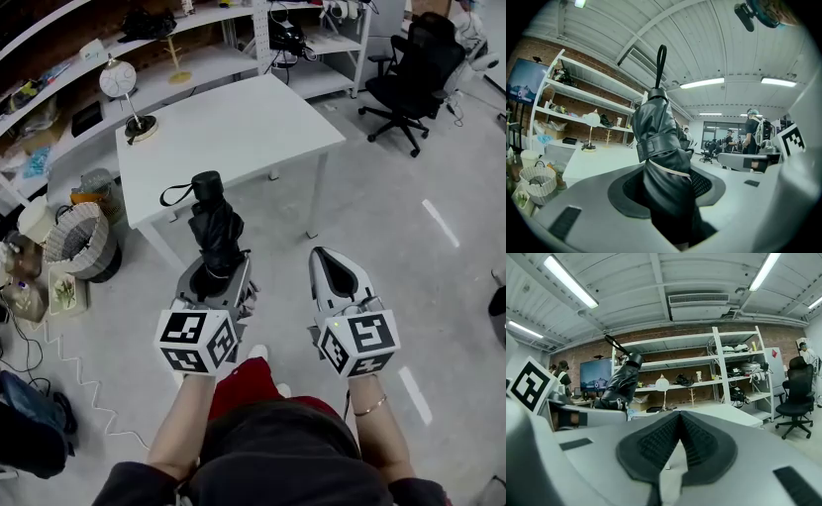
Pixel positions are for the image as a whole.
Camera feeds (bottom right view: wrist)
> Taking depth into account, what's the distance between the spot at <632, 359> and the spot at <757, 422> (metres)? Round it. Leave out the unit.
0.71
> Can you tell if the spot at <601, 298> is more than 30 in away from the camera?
Yes.
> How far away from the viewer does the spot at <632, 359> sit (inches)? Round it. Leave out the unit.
9
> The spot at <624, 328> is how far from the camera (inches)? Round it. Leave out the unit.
92
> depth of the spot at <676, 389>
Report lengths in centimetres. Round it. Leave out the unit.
218
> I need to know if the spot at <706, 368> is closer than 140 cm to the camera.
No.
